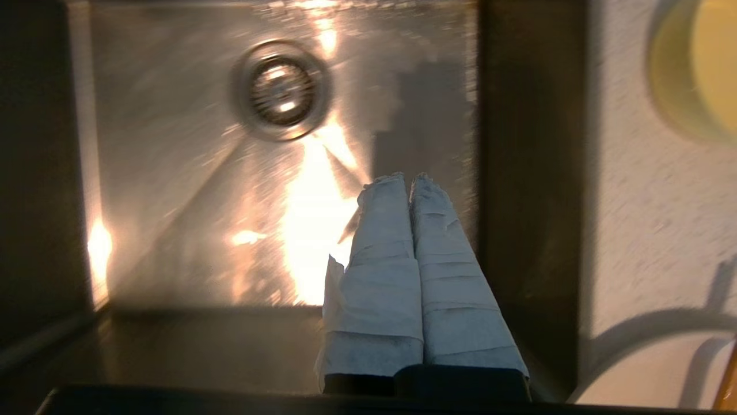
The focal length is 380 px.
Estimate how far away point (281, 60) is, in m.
0.458
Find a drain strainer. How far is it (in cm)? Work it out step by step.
Pixel: (282, 82)
Opposite edges: (281, 139), (286, 42)
Apparent size = sqrt((286 - 281)^2 + (139 - 42)^2) = 97 px
True size ≈ 11.8 cm
Depth = focal length * true size / apparent size = 380 * 11.8 / 97 = 46.2 cm
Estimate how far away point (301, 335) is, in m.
0.440
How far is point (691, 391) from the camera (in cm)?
23.8
